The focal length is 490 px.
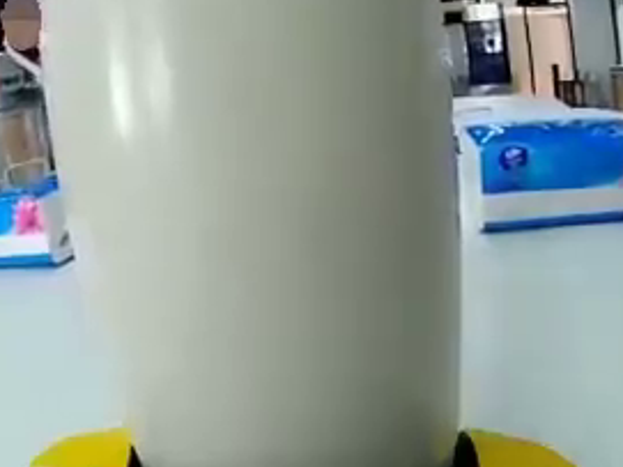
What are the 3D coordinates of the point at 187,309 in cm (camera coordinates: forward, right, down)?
(6.4, -1.7, 1.0)

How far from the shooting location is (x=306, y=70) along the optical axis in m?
0.056

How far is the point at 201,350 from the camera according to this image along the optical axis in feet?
0.214

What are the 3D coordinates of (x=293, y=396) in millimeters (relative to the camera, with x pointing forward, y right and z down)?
(66, -3, 23)

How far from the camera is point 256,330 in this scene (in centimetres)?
6.3

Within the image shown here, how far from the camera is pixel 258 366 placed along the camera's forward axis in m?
0.065

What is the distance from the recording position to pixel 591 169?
27.7cm

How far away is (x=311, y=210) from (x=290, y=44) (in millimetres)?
20

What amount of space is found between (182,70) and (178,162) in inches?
0.45

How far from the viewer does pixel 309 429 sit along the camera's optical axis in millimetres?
68

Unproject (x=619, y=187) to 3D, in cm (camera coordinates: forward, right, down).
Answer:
(27.6, 20.4, -2.8)

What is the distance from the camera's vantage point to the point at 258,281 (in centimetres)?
6.2

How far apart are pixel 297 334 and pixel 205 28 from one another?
41 mm

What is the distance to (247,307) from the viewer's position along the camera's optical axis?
0.205ft

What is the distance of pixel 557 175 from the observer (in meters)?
0.284
